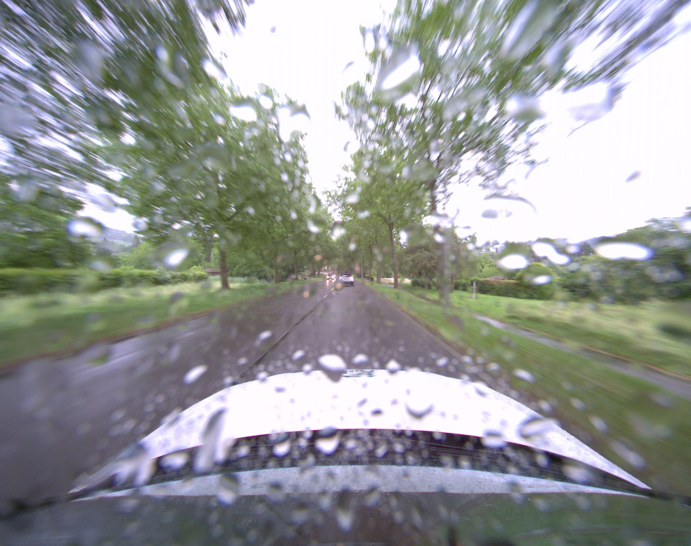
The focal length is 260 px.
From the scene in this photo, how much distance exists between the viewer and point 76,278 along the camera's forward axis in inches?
836

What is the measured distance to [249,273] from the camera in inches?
2291

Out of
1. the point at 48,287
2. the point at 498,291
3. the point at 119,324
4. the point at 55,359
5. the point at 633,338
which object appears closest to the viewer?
the point at 55,359

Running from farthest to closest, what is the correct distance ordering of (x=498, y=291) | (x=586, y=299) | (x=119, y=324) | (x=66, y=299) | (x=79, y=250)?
(x=498, y=291)
(x=586, y=299)
(x=79, y=250)
(x=66, y=299)
(x=119, y=324)

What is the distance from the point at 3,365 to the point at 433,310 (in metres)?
10.1

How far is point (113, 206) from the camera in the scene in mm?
10107

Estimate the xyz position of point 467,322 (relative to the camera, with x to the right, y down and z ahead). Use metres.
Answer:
(3.21, 1.38, 7.05)

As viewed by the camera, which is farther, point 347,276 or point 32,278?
point 347,276

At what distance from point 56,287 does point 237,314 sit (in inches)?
824

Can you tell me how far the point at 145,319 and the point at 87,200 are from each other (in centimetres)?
600

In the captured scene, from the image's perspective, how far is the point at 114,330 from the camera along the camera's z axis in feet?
21.0

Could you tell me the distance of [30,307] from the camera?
575 inches

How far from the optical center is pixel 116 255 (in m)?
80.0

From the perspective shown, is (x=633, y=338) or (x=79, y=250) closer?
(x=633, y=338)

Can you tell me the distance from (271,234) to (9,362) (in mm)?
20331

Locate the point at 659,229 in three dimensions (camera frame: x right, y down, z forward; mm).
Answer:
(25169, -3378, 21073)

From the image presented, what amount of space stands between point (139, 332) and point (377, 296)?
42.6 feet

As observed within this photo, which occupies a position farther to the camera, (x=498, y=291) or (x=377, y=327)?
(x=498, y=291)

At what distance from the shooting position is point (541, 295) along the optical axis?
28223 mm

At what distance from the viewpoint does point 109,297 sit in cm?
2050

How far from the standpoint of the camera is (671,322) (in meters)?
10.4

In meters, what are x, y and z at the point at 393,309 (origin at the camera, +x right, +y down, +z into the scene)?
(1.83, 1.59, 11.08)

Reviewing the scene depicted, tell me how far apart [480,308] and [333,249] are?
1964 inches
